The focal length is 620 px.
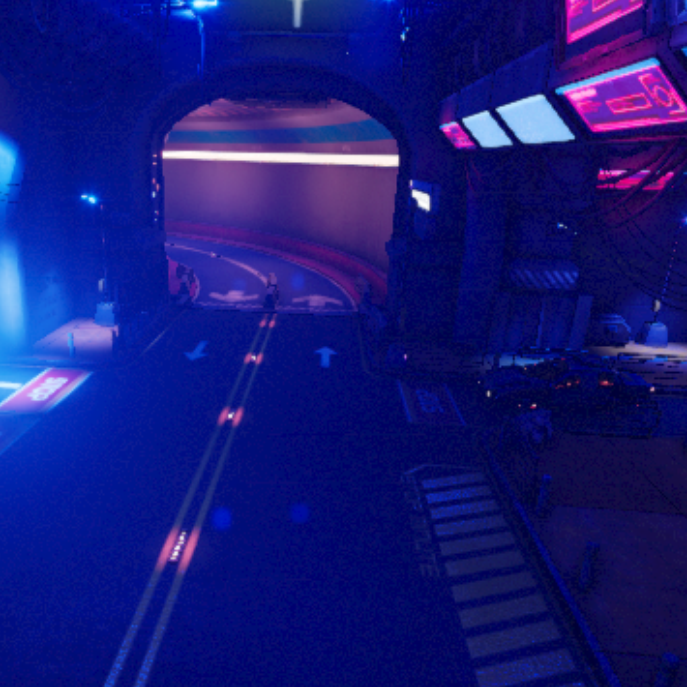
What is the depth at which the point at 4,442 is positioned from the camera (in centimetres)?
1681

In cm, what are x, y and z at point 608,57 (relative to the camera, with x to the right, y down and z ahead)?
(419, -461, 1107)

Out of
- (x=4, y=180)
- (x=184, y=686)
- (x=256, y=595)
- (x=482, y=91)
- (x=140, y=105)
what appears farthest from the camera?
(x=140, y=105)

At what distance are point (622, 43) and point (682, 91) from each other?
3.61 feet

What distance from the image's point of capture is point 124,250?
1136 inches

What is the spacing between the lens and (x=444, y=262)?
2948 cm

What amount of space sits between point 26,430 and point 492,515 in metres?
13.5

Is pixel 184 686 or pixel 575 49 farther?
pixel 575 49

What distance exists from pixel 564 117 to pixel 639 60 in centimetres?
444

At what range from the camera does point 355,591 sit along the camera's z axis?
12.1m

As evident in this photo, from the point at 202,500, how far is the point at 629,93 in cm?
1199

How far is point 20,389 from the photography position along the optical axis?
2073cm

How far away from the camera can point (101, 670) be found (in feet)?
31.0

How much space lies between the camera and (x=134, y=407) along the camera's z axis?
2006 centimetres

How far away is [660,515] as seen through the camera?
52.0 ft

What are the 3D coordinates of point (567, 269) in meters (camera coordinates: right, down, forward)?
(9.32, -3.02, 28.21)

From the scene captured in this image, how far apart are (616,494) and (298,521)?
8.32 metres

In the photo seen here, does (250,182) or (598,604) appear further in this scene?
(250,182)

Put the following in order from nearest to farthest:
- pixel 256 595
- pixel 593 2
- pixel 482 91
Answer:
pixel 593 2
pixel 256 595
pixel 482 91

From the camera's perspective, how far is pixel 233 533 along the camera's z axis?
44.7 feet

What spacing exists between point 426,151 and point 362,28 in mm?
5738

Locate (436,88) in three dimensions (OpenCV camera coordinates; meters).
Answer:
(3.73, -10.86, 28.15)

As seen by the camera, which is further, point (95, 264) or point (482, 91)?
point (95, 264)
